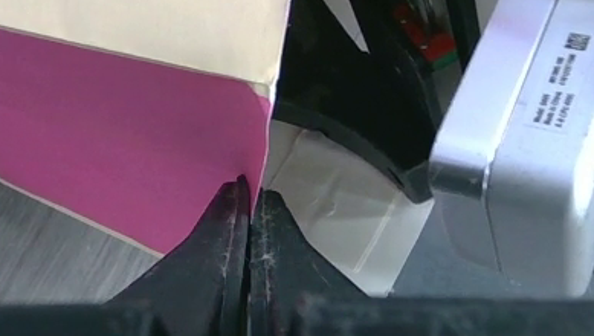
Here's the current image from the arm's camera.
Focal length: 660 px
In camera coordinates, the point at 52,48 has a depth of 12.5 centimetres.
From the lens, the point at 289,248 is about 10.4 centimetres away.
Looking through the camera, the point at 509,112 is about 10.5 centimetres away.
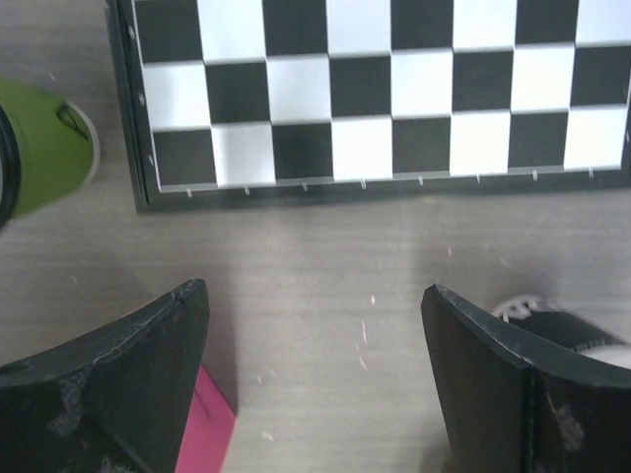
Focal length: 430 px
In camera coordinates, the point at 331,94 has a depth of 24.9 centimetres.
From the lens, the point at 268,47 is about 24.3 centimetres away.
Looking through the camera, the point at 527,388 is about 7.4 centimetres away.
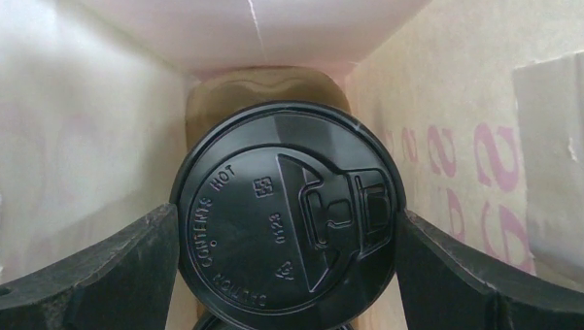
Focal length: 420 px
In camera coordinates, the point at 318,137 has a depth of 14.5 centimetres.
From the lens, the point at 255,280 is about 14.5 centimetres away.
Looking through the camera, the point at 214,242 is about 14.4 centimetres away.
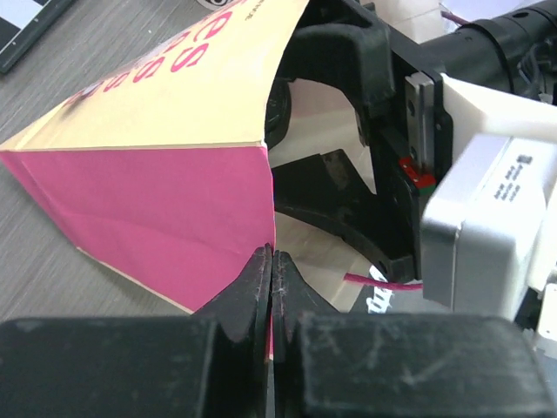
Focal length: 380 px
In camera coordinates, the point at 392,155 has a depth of 16.6 centimetres.
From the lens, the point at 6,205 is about 34.3 centimetres away.
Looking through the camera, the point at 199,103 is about 14.5 centimetres away.
